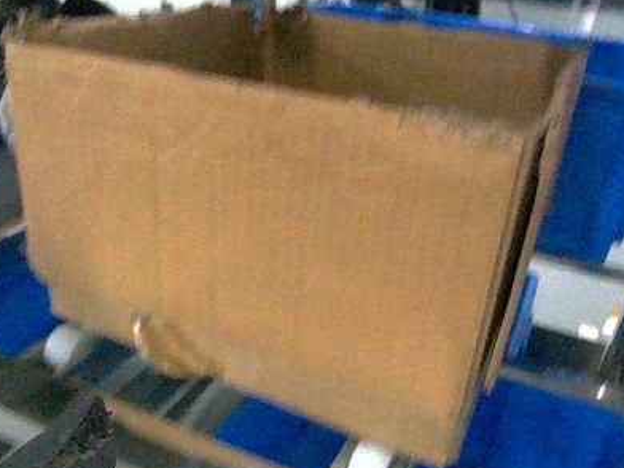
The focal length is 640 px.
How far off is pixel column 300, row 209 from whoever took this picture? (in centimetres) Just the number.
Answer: 32.0
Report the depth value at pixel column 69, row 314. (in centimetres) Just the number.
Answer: 44.3
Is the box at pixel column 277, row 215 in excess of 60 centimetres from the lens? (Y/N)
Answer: N.
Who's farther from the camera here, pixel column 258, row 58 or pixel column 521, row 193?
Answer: pixel column 258, row 58
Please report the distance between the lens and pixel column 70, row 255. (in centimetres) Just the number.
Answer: 41.1
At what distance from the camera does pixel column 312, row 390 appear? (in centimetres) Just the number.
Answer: 36.8
